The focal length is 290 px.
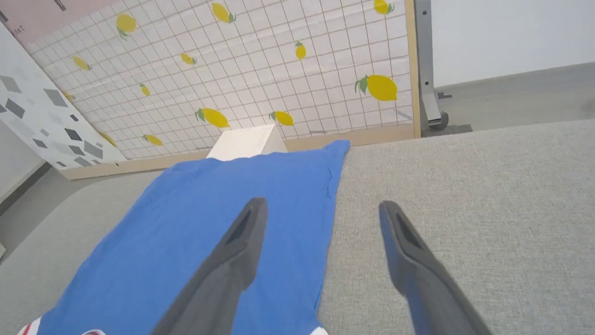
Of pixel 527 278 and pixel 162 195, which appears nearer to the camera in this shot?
pixel 527 278

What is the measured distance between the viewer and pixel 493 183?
281 millimetres

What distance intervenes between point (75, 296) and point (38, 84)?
3.783 ft

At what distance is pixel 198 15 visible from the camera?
2.656 feet

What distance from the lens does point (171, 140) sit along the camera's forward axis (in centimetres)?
118.4

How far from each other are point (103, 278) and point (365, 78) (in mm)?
745

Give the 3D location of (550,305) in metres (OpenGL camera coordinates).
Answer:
(0.184, -0.100, -0.187)

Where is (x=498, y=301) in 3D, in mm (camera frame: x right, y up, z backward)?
(152, -101, -200)

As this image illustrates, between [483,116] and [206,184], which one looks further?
[483,116]

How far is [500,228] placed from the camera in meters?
0.242

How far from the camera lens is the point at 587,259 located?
201mm

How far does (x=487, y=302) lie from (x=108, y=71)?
3.976ft

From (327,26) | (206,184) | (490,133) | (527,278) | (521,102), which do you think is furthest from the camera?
(521,102)

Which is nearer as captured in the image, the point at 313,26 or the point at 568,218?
the point at 568,218

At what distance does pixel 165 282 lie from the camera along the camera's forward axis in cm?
31.9

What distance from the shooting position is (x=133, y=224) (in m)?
0.430

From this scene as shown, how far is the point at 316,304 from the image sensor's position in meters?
0.242

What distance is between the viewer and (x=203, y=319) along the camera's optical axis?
0.066 meters

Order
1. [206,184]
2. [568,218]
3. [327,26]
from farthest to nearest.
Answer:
[327,26] > [206,184] > [568,218]

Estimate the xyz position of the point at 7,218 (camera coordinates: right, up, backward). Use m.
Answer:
(-1.621, -0.283, -1.598)

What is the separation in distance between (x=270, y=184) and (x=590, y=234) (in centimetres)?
33.5

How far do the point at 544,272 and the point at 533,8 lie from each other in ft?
2.875

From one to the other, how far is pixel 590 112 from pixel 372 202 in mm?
863
